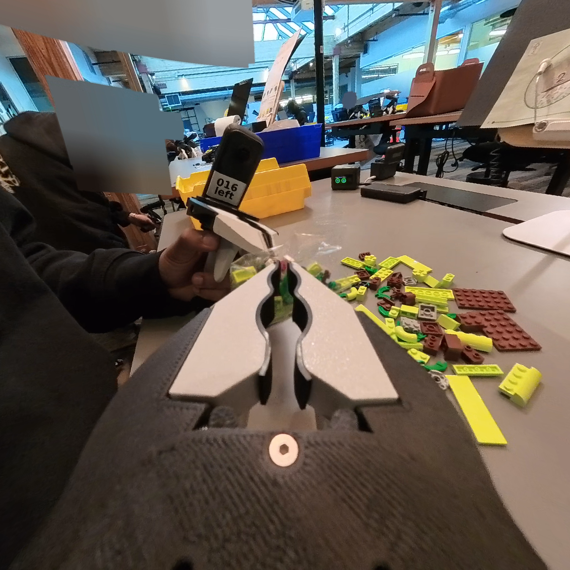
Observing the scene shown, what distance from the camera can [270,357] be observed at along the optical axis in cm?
7.6

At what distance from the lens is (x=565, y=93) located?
0.271m

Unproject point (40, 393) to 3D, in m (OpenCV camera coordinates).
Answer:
(-0.175, 0.078, 0.172)

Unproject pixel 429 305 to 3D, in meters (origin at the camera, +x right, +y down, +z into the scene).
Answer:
(0.149, 0.021, 0.247)

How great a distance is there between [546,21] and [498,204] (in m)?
0.256

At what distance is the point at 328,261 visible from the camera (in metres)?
0.365

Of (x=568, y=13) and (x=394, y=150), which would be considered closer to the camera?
(x=568, y=13)

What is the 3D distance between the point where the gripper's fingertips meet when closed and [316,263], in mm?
31

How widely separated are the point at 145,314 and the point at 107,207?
875mm

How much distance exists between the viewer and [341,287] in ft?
0.966

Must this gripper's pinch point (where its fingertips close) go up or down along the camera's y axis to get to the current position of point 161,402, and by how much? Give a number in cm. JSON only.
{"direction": "down", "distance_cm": 4.5}

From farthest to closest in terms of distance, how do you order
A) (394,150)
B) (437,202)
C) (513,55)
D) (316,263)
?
(394,150)
(437,202)
(513,55)
(316,263)

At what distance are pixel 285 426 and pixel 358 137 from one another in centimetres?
381.4

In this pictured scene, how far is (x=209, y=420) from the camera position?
0.198ft

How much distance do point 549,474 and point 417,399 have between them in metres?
0.155

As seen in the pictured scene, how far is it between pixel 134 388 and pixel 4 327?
8.08 inches

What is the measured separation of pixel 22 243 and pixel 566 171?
238.2cm

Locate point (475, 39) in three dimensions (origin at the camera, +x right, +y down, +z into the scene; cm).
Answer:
(398.2, -512.8, 499.2)

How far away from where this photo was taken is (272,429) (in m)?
0.175

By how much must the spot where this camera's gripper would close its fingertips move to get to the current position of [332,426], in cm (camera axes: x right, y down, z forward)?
(1.1, 4.9, -9.5)

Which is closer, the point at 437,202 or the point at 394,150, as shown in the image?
the point at 437,202

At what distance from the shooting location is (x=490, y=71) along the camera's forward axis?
0.353m

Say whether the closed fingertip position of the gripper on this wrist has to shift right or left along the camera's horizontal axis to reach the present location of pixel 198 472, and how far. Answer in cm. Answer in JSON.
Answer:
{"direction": "left", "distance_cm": 1.7}

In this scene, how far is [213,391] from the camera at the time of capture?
0.214ft

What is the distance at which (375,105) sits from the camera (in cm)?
235.5

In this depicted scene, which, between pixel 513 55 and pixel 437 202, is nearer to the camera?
pixel 513 55

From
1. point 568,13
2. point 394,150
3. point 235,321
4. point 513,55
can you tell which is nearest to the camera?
point 235,321
